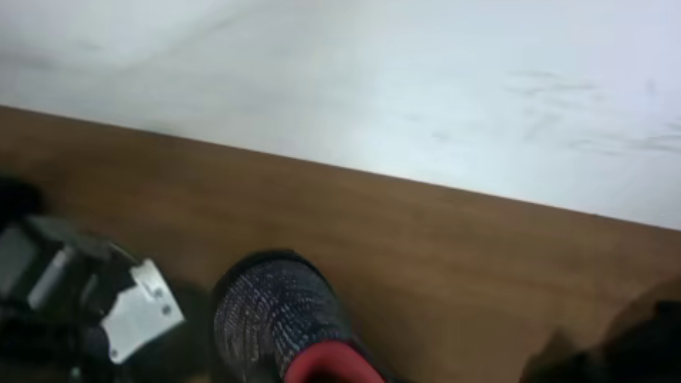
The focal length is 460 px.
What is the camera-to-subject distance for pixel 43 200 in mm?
665

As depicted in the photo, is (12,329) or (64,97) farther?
(64,97)

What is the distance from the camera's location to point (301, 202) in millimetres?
629

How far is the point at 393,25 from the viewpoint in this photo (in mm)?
434

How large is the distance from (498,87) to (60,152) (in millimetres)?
659

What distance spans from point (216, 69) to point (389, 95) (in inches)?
8.22

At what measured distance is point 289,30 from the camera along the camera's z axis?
0.472 meters

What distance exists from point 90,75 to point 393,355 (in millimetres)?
553

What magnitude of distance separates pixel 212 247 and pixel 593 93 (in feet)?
1.495

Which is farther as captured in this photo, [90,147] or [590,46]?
[90,147]

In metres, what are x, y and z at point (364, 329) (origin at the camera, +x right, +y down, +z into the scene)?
(0.027, 0.158, 0.531)

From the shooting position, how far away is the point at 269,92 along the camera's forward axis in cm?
56.0

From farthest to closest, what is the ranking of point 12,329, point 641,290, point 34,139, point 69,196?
1. point 34,139
2. point 69,196
3. point 641,290
4. point 12,329

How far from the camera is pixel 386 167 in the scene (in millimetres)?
628

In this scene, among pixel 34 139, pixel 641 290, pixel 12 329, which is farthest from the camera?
pixel 34 139

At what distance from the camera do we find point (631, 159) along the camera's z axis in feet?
1.629

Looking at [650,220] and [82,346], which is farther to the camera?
[650,220]

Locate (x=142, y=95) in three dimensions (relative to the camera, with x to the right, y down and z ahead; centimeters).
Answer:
(-28.4, -13.8, 64.1)

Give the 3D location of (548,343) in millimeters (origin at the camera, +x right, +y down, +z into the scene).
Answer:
(220, 163, 512)

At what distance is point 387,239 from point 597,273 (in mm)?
236

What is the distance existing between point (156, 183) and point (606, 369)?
59.5 cm

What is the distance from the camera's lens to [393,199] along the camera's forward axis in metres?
0.620

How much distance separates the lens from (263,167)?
665 millimetres
